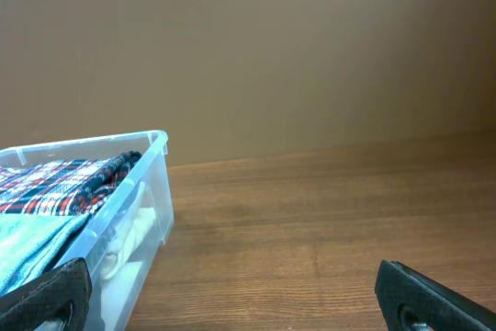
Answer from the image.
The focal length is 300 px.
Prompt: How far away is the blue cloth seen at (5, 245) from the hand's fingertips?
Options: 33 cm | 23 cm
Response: 23 cm

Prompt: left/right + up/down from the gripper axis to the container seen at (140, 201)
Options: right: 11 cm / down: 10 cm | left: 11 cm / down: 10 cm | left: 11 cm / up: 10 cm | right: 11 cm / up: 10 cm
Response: left: 11 cm / down: 10 cm

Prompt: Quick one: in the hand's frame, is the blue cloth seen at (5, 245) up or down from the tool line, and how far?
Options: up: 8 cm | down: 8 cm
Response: down: 8 cm

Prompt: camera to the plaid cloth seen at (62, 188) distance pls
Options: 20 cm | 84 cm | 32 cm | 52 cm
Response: 32 cm

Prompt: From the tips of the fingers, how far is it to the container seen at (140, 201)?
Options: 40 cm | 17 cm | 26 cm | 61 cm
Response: 26 cm

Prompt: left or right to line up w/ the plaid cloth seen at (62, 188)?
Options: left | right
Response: left

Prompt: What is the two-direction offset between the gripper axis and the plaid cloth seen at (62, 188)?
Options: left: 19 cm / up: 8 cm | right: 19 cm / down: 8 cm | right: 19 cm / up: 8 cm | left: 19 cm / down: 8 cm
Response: left: 19 cm / down: 8 cm

